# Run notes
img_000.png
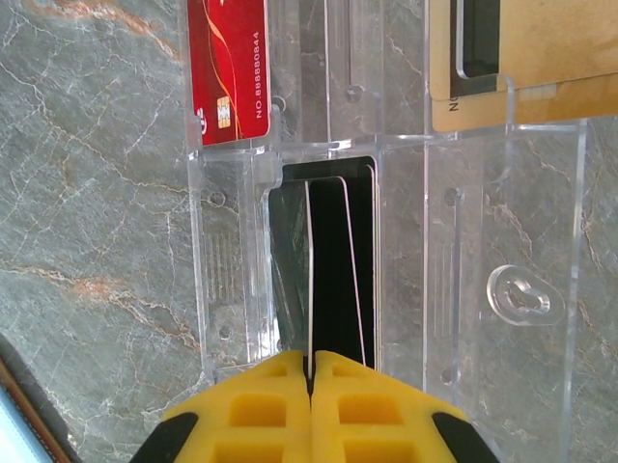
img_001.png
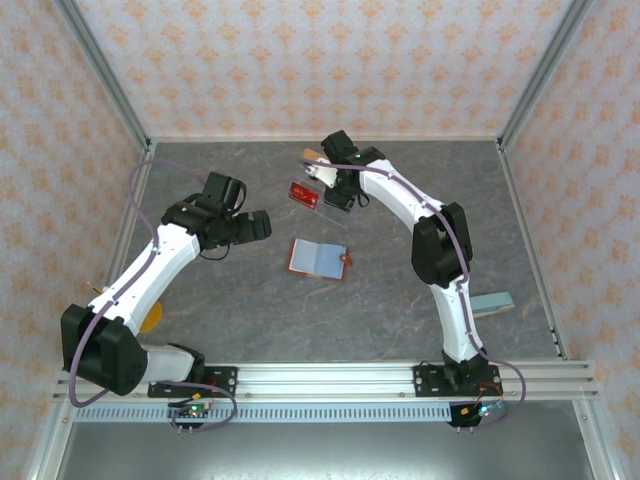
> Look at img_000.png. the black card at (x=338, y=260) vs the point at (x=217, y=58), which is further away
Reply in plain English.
The more distant is the point at (x=217, y=58).
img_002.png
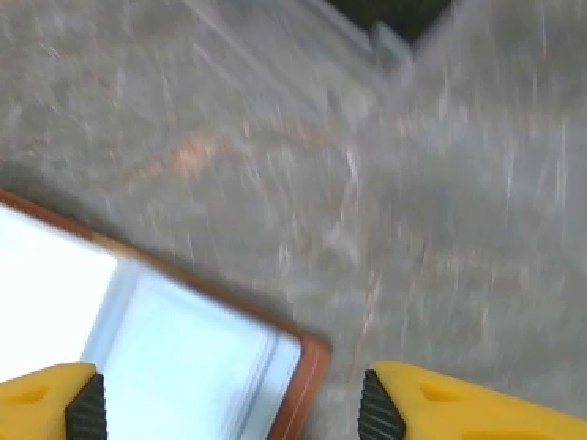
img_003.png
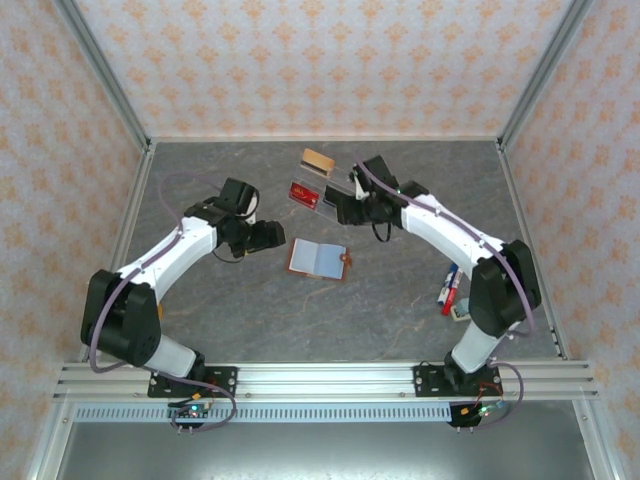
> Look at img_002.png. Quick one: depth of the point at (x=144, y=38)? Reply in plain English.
I'd estimate 23.9 centimetres.
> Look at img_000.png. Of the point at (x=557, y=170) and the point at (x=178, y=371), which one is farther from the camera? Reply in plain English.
The more distant is the point at (x=557, y=170).
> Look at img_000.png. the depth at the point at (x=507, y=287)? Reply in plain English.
It's roughly 21.8 centimetres from the lens.
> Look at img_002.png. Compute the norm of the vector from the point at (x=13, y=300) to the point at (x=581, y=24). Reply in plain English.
approx 22.9 centimetres
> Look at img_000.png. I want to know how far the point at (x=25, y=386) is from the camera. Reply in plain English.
The camera is 15.7 centimetres from the point at (x=25, y=386).
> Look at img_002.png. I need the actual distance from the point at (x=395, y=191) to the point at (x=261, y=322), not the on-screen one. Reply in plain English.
Estimated: 6.7 centimetres.
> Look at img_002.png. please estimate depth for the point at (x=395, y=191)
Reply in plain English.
The camera is 22.4 centimetres from the point at (x=395, y=191).
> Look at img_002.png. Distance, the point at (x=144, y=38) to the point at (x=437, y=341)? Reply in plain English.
~15.9 centimetres
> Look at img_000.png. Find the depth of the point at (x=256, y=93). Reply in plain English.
Close to 12.6 centimetres.
